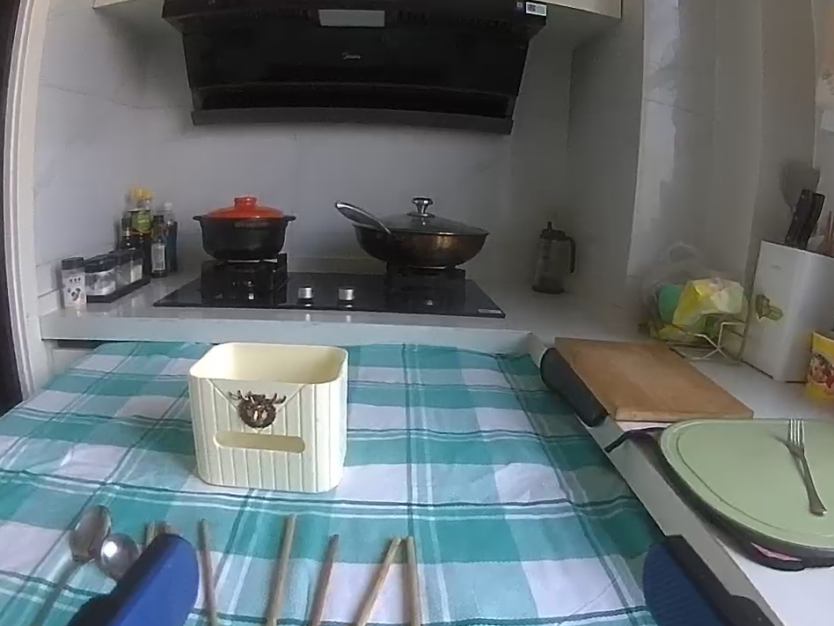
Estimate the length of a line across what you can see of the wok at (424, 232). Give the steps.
True span ≈ 29.8 cm
Edge pixels: (355, 232), (487, 232)
Span in the image = 487 − 355 = 132 px
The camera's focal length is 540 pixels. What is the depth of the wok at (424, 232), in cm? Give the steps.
Distance = focal length × true span / span in the image = 540 × 29.8 / 132 = 121.9 cm
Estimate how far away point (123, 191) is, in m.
1.289
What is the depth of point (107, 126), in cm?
113.4
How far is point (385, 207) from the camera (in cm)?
149.3
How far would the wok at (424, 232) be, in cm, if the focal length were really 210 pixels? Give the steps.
Distance = focal length × true span / span in the image = 210 × 29.8 / 132 = 47.4 cm
